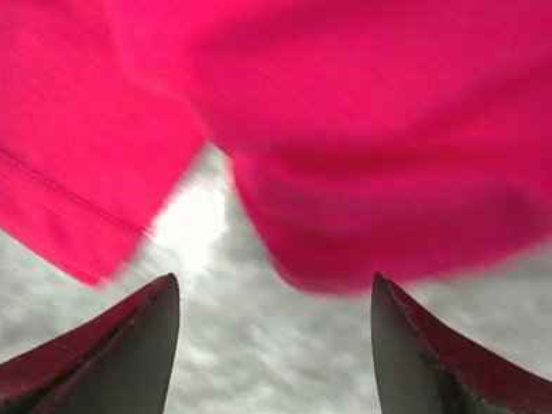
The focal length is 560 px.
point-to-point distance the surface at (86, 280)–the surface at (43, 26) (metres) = 0.09
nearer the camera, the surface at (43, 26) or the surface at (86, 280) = surface at (43, 26)
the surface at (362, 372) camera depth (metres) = 0.20
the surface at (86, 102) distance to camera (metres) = 0.18
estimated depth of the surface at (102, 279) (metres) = 0.20
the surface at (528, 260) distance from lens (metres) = 0.18
